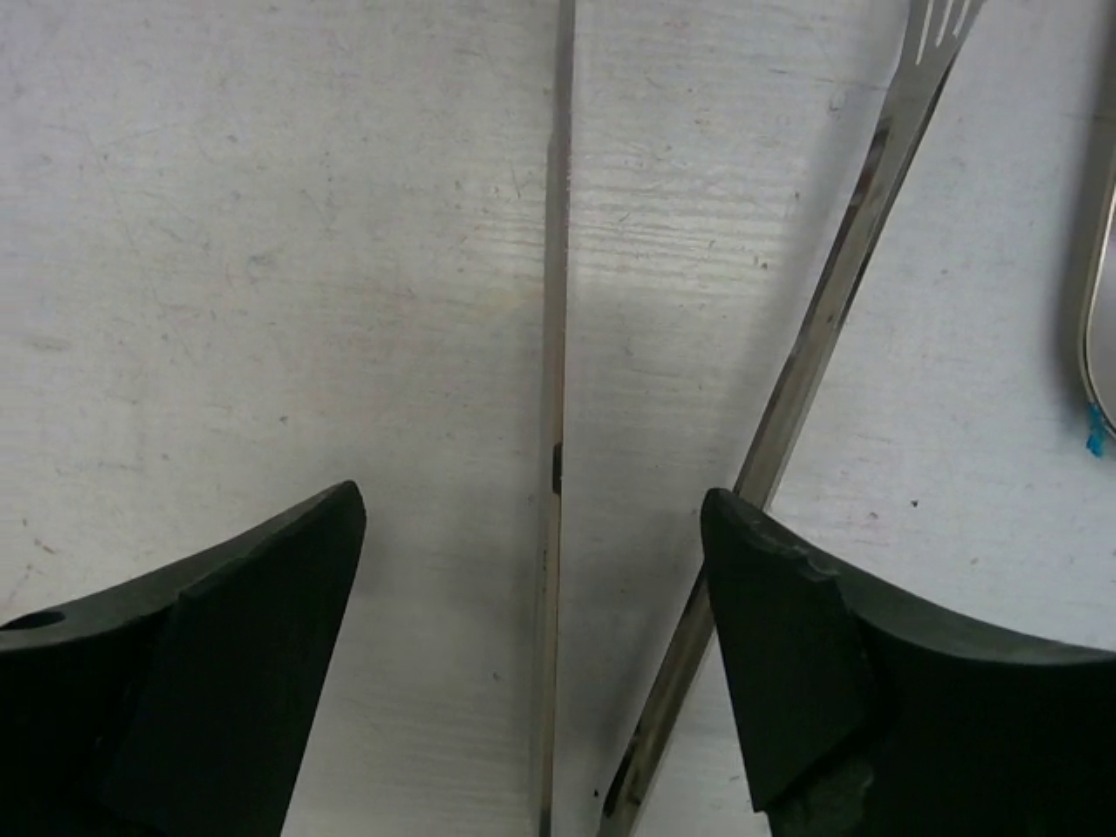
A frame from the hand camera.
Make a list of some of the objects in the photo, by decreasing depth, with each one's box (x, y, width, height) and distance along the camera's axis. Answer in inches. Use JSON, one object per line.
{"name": "thin metal strip", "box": [530, 0, 45, 837], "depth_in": 6.3}
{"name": "metal fork", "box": [598, 0, 385, 837], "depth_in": 6.0}

